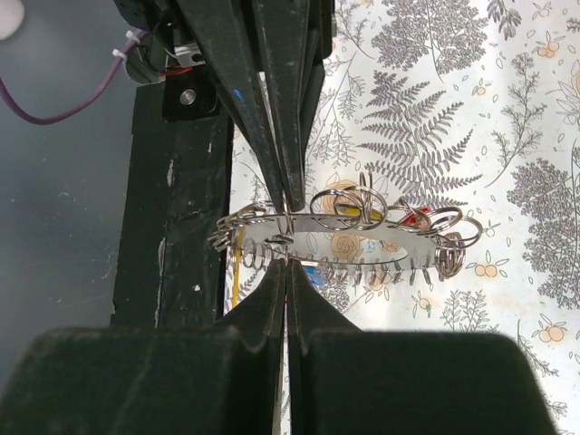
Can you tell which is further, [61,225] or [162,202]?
[61,225]

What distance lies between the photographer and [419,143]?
32.4 cm

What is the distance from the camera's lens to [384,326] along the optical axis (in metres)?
0.294

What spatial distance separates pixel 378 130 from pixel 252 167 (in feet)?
0.422

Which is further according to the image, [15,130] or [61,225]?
[15,130]

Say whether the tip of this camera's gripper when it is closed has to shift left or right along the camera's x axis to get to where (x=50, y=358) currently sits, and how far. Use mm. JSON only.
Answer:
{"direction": "left", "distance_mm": 21}

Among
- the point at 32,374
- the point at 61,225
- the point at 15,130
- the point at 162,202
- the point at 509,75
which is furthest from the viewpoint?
the point at 15,130

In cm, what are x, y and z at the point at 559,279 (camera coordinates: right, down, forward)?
(20.6, 4.4, 26.9)

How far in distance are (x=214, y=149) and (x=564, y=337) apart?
0.350 metres

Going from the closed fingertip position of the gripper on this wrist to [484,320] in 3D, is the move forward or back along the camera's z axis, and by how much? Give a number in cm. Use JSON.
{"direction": "forward", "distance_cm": 12.6}

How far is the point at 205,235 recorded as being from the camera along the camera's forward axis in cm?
35.9

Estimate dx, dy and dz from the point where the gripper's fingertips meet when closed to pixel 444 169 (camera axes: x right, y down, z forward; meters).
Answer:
(0.137, -0.065, 0.163)

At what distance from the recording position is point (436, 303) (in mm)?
288

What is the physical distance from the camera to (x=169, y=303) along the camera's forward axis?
351 millimetres

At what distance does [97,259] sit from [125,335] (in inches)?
15.90

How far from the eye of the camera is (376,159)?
331mm

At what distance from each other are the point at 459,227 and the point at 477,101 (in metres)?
0.119

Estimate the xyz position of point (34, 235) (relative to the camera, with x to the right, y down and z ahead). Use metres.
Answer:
(-0.304, 0.016, 0.419)

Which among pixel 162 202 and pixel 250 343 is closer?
pixel 250 343

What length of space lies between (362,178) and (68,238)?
0.335m

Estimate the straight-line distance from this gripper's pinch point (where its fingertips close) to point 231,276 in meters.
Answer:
0.200

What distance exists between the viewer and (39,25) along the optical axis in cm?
51.7

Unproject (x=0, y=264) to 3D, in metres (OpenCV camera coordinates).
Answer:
(-0.348, 0.051, 0.422)

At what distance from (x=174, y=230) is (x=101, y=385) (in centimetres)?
35.4

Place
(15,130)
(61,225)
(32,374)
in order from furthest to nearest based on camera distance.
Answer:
(15,130)
(61,225)
(32,374)

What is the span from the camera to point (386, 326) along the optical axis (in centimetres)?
29.3

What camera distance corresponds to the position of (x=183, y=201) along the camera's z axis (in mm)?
375
